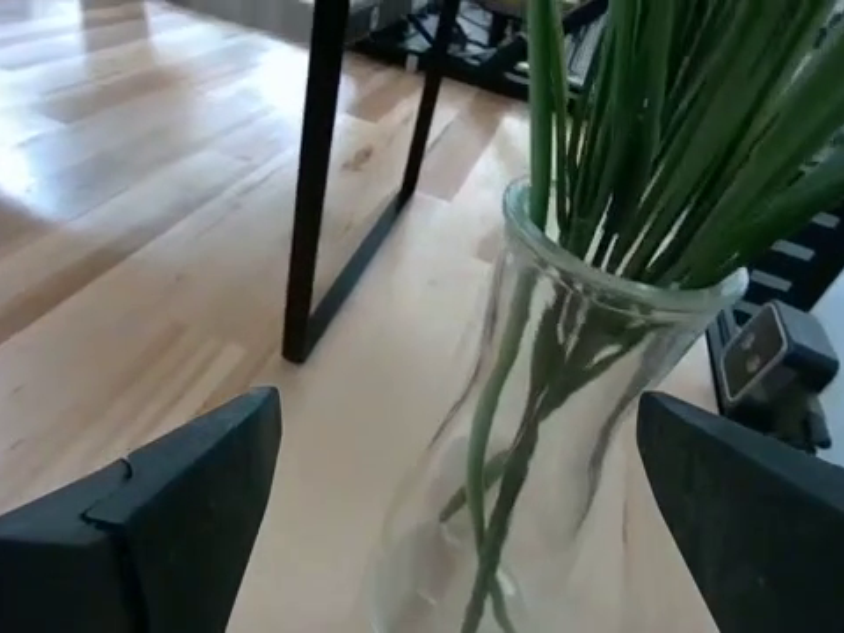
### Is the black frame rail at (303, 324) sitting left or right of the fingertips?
Left.

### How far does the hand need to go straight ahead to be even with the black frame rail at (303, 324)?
13.8cm.

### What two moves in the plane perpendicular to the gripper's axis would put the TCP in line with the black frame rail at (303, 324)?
6.0cm left; 3.2cm down.

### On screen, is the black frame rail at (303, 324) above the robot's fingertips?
Yes.

